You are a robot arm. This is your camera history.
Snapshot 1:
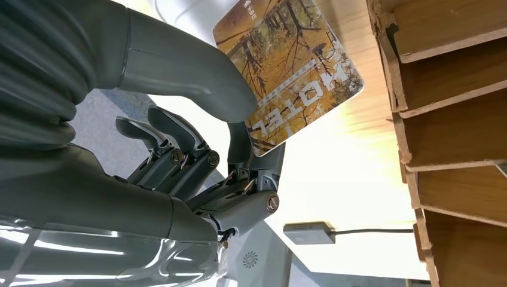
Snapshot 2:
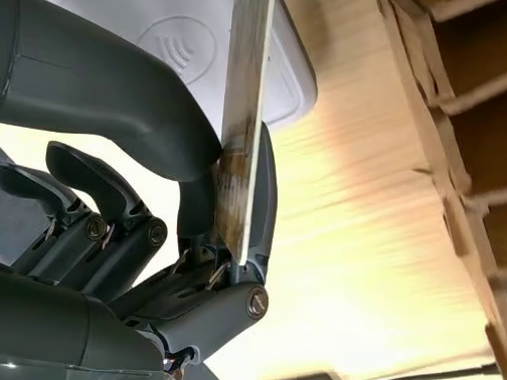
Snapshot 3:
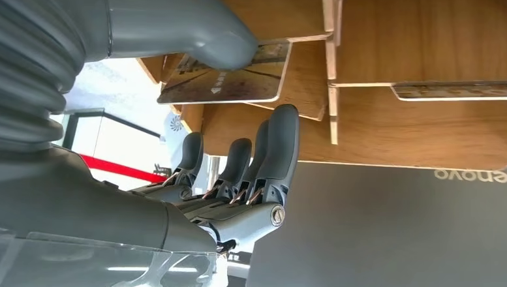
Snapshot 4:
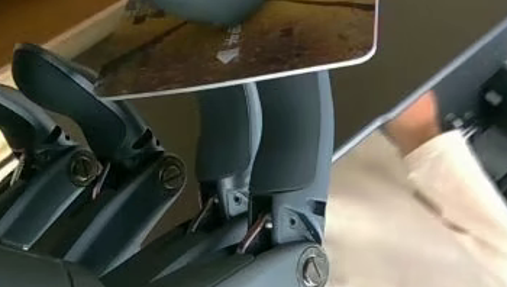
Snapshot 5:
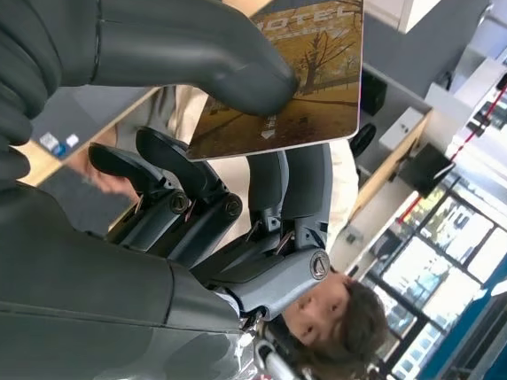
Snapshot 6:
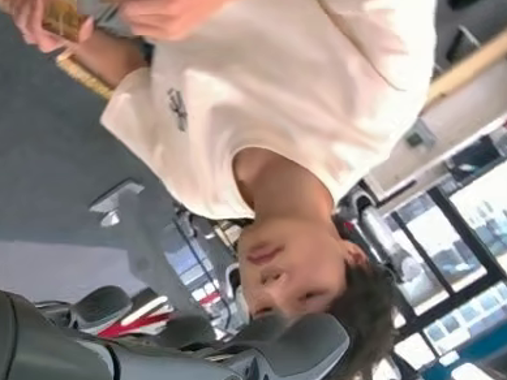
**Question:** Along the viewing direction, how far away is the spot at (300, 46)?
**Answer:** approx. 79.0 cm

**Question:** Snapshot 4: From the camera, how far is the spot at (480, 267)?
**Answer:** approx. 88.4 cm

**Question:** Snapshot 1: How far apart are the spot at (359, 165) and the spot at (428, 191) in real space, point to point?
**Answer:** approx. 15.5 cm

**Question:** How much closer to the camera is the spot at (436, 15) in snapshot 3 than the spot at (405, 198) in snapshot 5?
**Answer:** 290.1 cm

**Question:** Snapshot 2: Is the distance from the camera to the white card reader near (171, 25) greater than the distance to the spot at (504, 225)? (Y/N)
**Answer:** Y

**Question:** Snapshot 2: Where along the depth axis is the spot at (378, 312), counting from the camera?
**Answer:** approx. 32.1 cm

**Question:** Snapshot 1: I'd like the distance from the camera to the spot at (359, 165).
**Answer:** approx. 28.4 cm

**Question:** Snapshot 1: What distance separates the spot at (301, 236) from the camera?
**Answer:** approx. 42.0 cm

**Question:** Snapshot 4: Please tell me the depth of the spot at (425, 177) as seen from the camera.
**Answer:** approx. 90.6 cm

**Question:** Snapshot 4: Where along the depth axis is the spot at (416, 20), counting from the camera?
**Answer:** approx. 35.3 cm

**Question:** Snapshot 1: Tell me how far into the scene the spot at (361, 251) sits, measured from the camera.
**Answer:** approx. 44.5 cm

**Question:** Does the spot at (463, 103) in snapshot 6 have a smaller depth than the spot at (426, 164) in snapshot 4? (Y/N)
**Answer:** N

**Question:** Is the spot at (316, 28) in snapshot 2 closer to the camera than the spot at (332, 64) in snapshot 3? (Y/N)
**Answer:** N

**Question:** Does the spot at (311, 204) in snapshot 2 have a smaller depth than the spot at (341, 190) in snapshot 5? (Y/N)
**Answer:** Y

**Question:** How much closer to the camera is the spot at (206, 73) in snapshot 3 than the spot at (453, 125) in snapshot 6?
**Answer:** 285.7 cm

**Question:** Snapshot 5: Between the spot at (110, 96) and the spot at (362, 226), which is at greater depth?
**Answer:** the spot at (362, 226)

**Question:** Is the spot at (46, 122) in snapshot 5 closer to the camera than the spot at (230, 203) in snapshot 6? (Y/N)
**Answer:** Y

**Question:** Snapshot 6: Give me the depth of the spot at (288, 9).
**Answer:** approx. 78.7 cm

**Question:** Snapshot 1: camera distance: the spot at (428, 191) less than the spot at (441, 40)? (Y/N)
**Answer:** N

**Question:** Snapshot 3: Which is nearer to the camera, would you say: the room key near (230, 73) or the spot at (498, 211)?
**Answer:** the room key near (230, 73)

